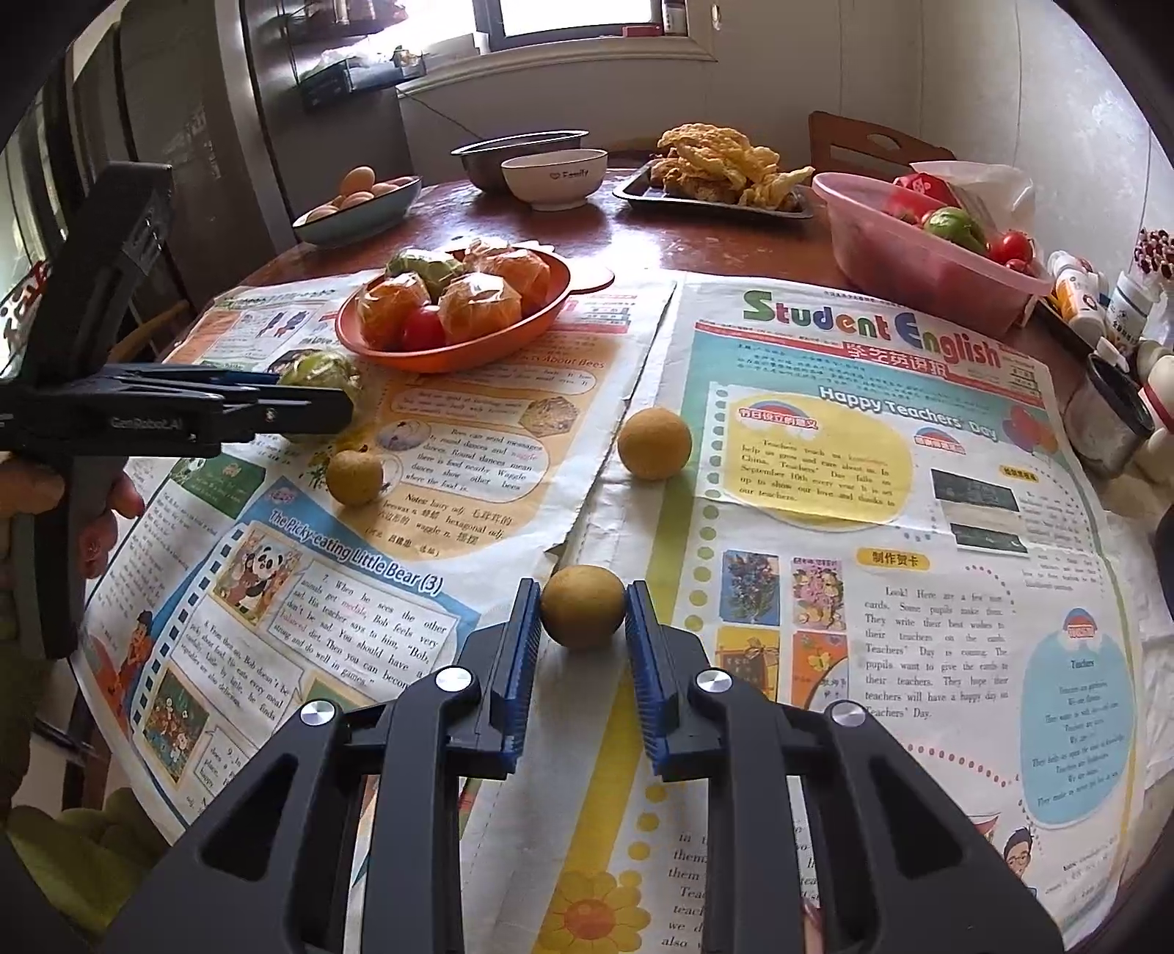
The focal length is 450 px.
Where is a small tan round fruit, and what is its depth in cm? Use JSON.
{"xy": [582, 606], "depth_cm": 11.1}
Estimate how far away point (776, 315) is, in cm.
23.2
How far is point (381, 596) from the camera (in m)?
0.141
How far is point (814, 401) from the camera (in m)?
0.187
